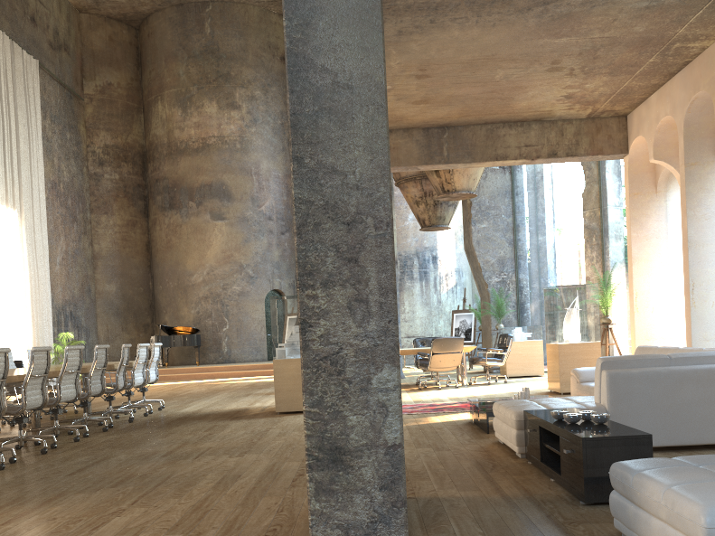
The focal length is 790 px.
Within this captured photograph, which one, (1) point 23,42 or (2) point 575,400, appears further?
(1) point 23,42

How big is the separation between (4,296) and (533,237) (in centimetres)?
3313

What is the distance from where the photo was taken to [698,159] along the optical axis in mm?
9490

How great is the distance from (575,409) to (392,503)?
8.42ft

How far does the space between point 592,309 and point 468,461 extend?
185 ft

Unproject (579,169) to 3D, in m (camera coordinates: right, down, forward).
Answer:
(11.35, -4.96, 41.64)

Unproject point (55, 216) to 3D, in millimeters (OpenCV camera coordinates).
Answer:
(-8418, -1420, 22263)

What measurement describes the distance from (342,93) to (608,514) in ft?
8.01

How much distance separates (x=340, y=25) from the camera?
12.1 ft

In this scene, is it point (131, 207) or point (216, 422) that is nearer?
point (216, 422)

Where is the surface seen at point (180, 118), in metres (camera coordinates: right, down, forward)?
(-5.55, -4.62, 25.38)

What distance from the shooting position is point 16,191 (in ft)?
64.0

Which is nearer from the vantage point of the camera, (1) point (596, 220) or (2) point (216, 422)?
(2) point (216, 422)

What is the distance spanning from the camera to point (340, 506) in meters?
3.49

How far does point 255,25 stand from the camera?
2598 cm

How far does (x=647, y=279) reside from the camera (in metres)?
11.3

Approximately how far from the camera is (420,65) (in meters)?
8.87

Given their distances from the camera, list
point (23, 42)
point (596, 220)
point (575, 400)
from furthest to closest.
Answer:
point (23, 42) > point (596, 220) > point (575, 400)

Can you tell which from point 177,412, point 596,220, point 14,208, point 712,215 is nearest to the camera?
point 712,215

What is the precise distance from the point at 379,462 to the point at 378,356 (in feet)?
1.56

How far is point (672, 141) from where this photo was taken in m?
10.5

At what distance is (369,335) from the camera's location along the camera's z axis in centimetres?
356

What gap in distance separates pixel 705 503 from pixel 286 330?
164ft
